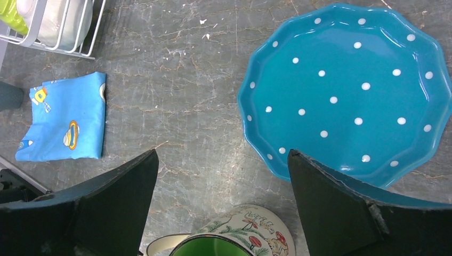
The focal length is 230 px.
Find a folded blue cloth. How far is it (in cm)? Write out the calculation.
Location: (66, 118)
Edges: (60, 79), (60, 159)
Apparent size = 159 − 79 = 80 px
Real size ≈ 14.6 cm
Distance from the camera = focal length × real size / apparent size = 230 × 14.6 / 80 = 42.0 cm
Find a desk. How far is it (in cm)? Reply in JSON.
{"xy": [202, 80], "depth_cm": 32.1}
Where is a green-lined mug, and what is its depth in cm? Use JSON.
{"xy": [245, 226], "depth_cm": 20.3}
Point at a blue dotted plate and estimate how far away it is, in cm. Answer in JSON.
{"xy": [347, 90], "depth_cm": 24.2}
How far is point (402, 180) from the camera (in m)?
0.226
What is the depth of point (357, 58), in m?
0.240
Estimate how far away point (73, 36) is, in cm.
35.4
